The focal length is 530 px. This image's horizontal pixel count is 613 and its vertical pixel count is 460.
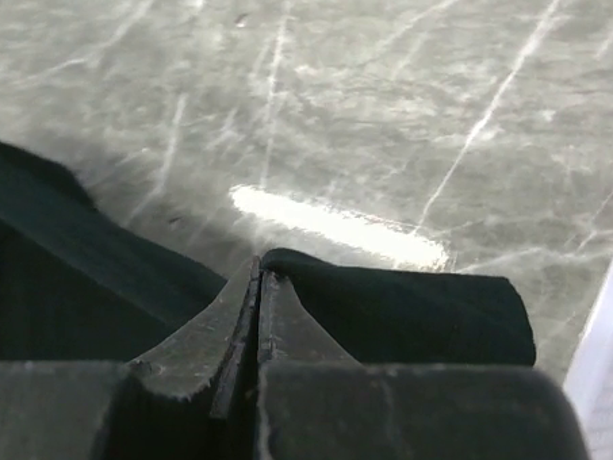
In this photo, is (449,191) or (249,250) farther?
(249,250)

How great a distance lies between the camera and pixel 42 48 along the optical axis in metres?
0.607

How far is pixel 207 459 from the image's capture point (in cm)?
5.7

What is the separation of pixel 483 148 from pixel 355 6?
164mm

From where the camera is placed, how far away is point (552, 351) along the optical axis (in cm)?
34.0

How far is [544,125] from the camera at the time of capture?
35.9cm

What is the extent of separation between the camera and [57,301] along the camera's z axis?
0.523 m

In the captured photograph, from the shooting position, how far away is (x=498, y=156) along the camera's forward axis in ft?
1.211

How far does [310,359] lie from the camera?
0.269 ft

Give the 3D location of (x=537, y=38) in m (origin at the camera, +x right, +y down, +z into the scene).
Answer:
(0.160, -0.133, 0.368)

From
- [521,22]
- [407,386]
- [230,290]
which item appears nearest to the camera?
[407,386]

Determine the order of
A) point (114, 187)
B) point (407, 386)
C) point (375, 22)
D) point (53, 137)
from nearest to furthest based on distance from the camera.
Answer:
point (407, 386)
point (375, 22)
point (114, 187)
point (53, 137)

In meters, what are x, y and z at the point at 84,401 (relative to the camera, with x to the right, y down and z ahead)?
(-0.014, 0.011, 0.033)

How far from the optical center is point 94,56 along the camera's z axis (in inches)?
22.27

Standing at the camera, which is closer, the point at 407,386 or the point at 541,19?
the point at 407,386

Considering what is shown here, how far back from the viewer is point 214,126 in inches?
18.86

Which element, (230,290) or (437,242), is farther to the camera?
(437,242)

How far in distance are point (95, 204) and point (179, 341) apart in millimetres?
481

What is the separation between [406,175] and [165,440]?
1.192ft

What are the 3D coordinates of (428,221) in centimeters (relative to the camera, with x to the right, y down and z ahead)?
(8.7, -0.7, 38.4)

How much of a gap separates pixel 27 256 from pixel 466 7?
484 millimetres

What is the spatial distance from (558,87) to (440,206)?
111 mm

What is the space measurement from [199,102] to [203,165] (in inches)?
2.48
